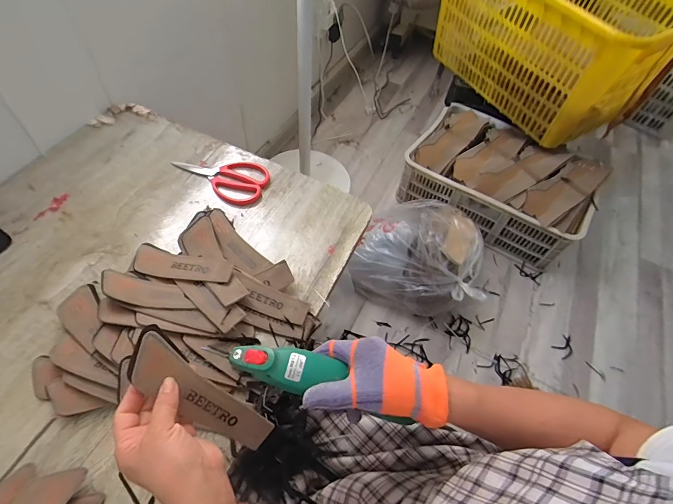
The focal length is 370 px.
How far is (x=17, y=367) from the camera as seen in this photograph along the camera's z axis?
477 millimetres

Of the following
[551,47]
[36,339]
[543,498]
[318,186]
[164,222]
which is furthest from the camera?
[551,47]

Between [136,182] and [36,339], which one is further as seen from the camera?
[136,182]

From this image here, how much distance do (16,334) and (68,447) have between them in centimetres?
18.8

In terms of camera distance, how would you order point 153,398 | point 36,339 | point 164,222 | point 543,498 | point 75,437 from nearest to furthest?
point 543,498
point 153,398
point 75,437
point 36,339
point 164,222

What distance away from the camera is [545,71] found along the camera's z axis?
1109 millimetres

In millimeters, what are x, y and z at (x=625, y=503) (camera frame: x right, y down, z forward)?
(189, 164, 239)

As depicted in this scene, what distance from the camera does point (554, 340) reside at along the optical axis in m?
1.149

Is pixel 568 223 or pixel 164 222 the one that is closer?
pixel 164 222

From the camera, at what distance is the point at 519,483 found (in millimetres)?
290

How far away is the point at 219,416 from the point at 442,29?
156.9cm

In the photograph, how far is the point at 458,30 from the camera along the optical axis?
4.449 feet

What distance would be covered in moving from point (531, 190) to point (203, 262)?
1.061 meters

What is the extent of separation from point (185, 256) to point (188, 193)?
159 millimetres

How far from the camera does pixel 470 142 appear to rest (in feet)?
4.352

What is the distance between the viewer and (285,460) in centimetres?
45.2

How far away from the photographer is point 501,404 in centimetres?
36.8

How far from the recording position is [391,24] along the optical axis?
204.9cm

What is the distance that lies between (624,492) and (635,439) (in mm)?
145

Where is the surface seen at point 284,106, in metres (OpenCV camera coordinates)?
(-0.202, -0.559, 1.408)

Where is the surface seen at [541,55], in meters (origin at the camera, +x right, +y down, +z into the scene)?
(0.614, -0.587, 1.096)

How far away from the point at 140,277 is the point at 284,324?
0.226 meters

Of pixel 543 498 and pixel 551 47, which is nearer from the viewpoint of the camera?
pixel 543 498
